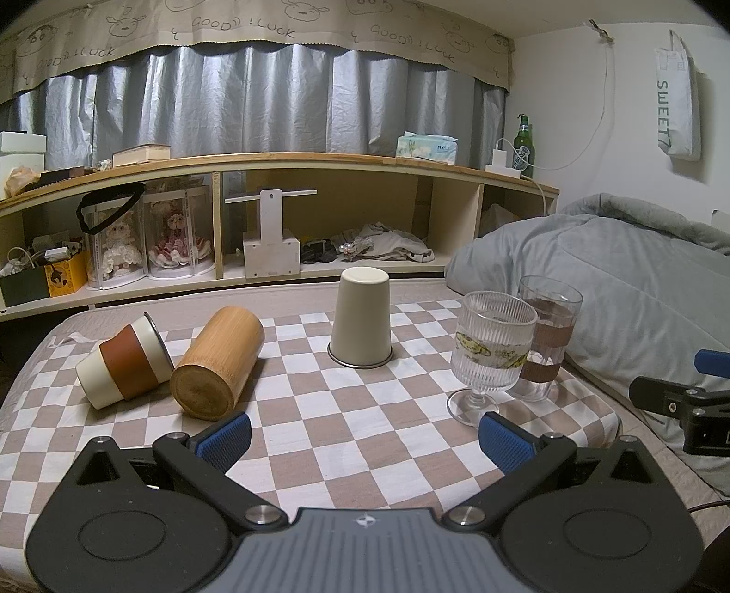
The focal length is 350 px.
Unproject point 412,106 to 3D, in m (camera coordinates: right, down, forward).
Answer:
(0.162, -0.666, 1.070)

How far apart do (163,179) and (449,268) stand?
2.384 feet

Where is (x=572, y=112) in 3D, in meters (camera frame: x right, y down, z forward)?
(0.682, -0.637, 0.880)

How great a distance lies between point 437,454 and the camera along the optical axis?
0.278m

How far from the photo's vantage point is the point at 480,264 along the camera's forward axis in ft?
2.550

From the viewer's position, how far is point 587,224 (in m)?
0.674

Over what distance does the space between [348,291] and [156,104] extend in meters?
0.886

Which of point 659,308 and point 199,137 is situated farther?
point 199,137

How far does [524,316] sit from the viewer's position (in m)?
0.300

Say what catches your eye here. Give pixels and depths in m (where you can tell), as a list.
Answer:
- grey duvet (633, 283): 0.489 m
- beige cup (360, 314): 0.384 m
- bamboo cup (217, 368): 0.280 m
- checkered cloth (319, 412): 0.322 m
- low wooden shelf (350, 162): 0.747 m
- ribbed stemmed glass (490, 350)

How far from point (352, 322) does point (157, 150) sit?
2.088 feet

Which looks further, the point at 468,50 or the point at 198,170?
the point at 468,50

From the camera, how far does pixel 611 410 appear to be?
0.333m

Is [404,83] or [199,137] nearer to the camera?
[199,137]

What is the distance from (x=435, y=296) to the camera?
0.799 meters

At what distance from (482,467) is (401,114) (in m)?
1.107

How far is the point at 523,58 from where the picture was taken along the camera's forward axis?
39.80 inches

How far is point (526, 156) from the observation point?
3.443 feet
